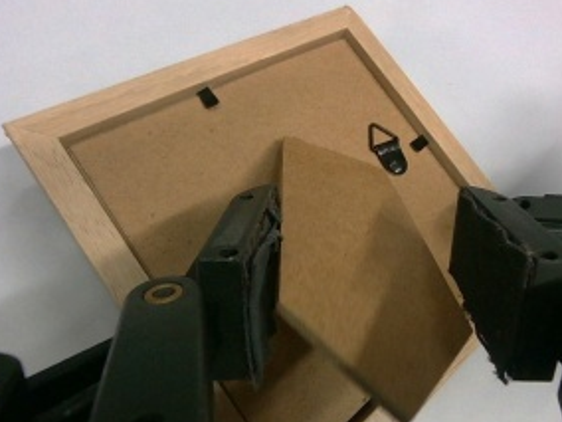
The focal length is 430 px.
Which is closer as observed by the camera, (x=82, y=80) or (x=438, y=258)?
(x=438, y=258)

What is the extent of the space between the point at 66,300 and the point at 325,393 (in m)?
0.078

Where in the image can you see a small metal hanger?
(390,149)

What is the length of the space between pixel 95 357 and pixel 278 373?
0.052 metres

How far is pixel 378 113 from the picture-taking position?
14.8 centimetres

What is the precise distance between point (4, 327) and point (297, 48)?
0.119m

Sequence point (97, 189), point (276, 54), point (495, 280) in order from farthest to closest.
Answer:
1. point (276, 54)
2. point (97, 189)
3. point (495, 280)

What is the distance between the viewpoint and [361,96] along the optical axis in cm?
14.9

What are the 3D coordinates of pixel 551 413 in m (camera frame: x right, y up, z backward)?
(0.102, -0.076, -0.152)

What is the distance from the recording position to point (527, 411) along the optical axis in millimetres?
150

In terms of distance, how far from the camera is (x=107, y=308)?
132 mm

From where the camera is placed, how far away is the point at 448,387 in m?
0.146

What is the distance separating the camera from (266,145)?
132mm

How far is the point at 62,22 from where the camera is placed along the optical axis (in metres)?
0.162

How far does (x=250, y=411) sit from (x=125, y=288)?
4.1cm

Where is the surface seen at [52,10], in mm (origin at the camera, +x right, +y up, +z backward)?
(-81, 72, -162)

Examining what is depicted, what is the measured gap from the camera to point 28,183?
0.139m

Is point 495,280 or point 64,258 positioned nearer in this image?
point 495,280

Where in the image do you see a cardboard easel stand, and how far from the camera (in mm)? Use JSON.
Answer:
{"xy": [355, 256], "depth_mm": 86}
